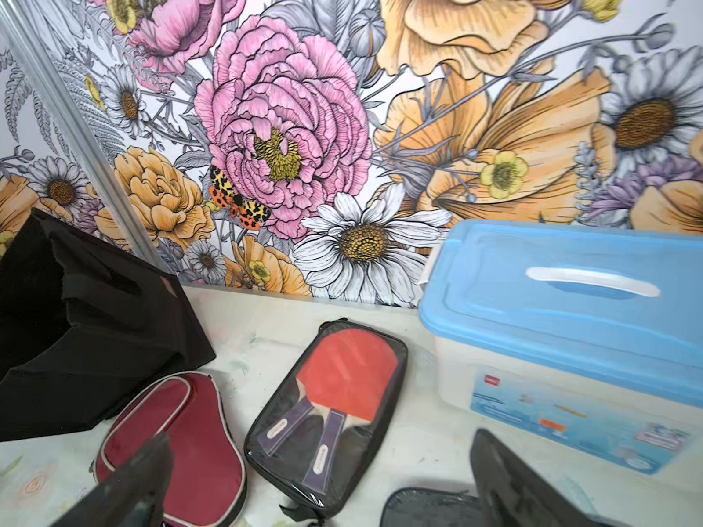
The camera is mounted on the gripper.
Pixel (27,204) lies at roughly 52.6 cm from the camera.
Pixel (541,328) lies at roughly 33.1 cm from the camera.
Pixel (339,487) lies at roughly 35.8 cm from the camera.
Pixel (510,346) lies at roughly 32.1 cm from the camera.
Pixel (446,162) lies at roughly 49.3 cm from the camera.
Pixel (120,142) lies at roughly 63.2 cm from the camera.
